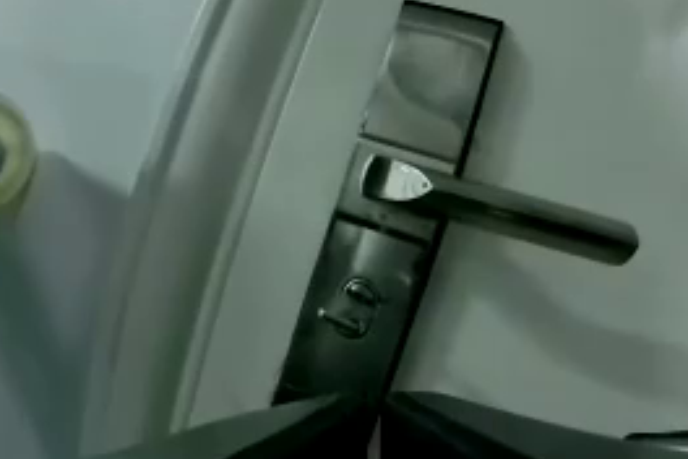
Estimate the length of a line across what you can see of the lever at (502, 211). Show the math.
True size: about 12.8 cm
Endpoints: (362, 174), (634, 247)
Size in the image = sqrt((634 - 362)^2 + (247 - 174)^2) = 282 px
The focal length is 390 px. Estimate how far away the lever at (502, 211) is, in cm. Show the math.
Depth = focal length * true size / size in the image = 390 * 12.8 / 282 = 17.7 cm
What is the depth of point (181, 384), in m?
0.27
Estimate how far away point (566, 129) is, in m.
0.23
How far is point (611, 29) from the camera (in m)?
0.23
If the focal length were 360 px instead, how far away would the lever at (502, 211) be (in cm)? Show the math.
Depth = focal length * true size / size in the image = 360 * 12.8 / 282 = 16.3 cm
